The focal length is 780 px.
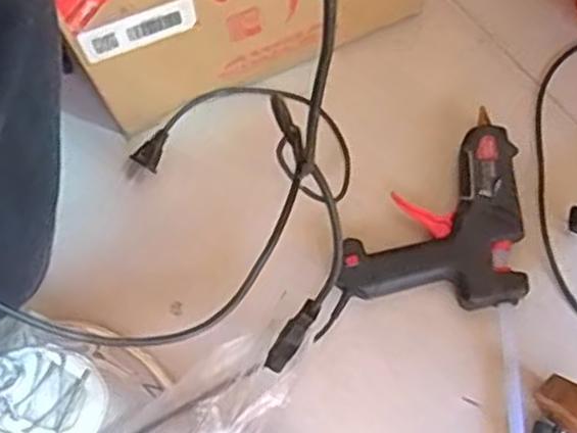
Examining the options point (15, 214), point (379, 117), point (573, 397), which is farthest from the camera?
point (379, 117)

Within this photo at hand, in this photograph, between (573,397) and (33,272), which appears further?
(573,397)

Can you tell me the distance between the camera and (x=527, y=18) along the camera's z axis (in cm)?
74.9

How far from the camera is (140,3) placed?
0.56 meters

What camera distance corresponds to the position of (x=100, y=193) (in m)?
0.71

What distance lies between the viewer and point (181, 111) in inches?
28.53

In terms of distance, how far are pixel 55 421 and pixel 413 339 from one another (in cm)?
28.9

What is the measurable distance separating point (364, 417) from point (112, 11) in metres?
0.37

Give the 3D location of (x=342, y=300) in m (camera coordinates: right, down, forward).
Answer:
(0.046, 0.072, 0.658)

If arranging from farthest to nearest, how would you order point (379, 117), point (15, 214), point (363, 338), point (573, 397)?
point (379, 117), point (363, 338), point (573, 397), point (15, 214)

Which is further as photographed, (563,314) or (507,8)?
(507,8)

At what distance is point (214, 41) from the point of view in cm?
64.6

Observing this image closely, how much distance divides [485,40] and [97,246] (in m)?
0.41

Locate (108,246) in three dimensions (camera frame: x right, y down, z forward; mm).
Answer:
(-159, 27, 694)

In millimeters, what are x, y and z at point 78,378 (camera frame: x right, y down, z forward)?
(-156, 120, 583)

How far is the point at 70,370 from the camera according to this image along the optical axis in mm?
583

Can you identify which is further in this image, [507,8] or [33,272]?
[507,8]

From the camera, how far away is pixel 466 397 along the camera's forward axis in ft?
2.08

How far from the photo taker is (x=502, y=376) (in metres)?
0.63

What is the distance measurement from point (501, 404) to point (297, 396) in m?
0.17

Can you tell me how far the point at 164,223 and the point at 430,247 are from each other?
0.24m

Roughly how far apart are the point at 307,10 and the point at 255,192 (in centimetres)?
16.6

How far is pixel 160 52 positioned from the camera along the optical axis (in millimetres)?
630
